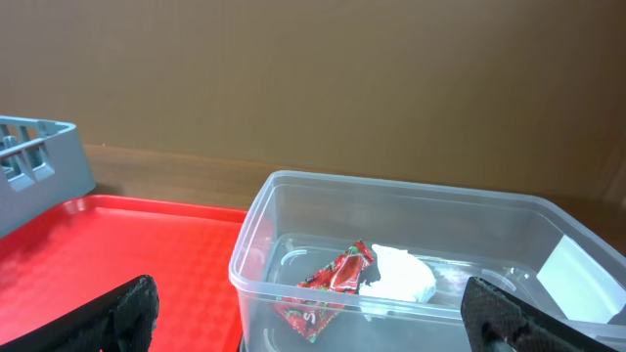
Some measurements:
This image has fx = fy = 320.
Give the distance from the end effector fingertips to the white tissue located at (407, 282). Approx. 241mm
Approach-axis distance from fingertips to the red tray located at (108, 239), please. Approx. 242mm
The red tray located at (108, 239) — left of the gripper or not? Yes or no? Yes
